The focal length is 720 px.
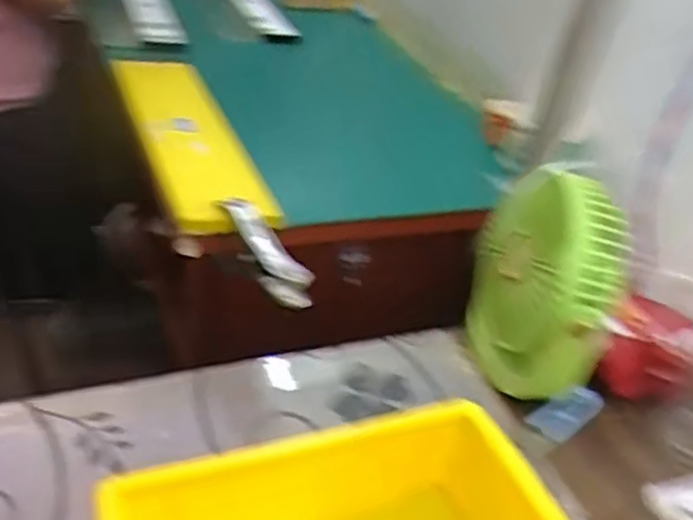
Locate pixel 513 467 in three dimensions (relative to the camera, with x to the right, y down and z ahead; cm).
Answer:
(11.3, 14.0, 47.7)

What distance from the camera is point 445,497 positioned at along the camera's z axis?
47.4cm

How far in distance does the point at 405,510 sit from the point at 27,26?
99.1cm

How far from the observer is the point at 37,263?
42.21 inches

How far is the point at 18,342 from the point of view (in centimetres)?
163.7

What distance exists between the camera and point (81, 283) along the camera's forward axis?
110.8 centimetres

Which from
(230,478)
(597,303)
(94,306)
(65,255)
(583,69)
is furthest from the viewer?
(94,306)

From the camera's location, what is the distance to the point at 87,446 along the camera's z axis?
0.495 m

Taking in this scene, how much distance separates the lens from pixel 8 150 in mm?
941

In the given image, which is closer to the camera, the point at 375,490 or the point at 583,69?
the point at 375,490

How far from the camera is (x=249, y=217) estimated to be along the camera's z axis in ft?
1.933

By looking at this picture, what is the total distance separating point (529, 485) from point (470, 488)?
4.2 cm

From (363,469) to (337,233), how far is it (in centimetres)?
25.5

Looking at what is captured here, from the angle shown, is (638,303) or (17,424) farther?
(638,303)

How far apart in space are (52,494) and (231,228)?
0.789 feet

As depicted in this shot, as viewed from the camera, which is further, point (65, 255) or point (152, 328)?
point (152, 328)

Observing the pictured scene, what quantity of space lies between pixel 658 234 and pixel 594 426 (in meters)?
0.167

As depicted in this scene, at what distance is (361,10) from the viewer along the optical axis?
1.178 metres

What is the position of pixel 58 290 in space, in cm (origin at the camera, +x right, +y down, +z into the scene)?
(-44.7, 4.8, 111.4)

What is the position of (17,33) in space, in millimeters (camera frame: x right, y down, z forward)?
(-512, -351, 1139)

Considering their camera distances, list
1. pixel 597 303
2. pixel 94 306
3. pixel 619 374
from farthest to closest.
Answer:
pixel 94 306 → pixel 619 374 → pixel 597 303

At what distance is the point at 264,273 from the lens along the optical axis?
1.900ft

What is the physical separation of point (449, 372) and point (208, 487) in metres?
0.276
